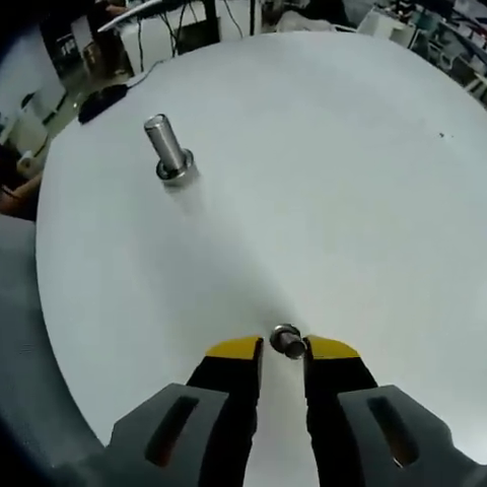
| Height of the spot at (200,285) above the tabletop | 0.0 cm. |
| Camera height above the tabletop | 15.0 cm. |
